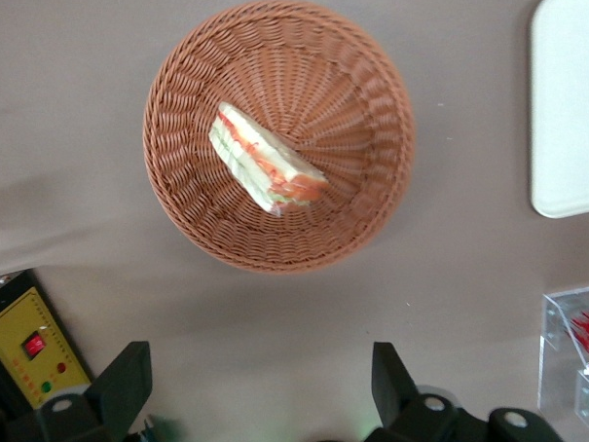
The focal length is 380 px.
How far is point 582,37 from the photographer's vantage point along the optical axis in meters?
0.427

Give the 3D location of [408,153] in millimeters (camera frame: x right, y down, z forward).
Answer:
(124, -74, 412)

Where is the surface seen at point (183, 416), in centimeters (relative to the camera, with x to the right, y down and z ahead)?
(-18.3, 32.1, 61.2)

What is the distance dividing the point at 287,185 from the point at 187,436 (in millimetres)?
515

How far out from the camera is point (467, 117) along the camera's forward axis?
0.457m

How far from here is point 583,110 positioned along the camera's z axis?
17.85 inches

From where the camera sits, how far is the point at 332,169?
18.07 inches

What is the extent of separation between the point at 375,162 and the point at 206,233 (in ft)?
0.715

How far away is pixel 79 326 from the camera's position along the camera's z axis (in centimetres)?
55.0

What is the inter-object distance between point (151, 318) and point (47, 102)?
0.313 metres

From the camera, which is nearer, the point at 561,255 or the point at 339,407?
the point at 561,255

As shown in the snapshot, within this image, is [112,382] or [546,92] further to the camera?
[546,92]

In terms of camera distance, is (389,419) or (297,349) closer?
(389,419)

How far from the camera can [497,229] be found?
50.7cm

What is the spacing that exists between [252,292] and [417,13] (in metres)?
0.402

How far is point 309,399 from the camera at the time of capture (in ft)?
1.981

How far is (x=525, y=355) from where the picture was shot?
57.9cm

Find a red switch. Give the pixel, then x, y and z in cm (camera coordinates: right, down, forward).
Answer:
(27, 342), at (-33.8, 15.4, 47.1)
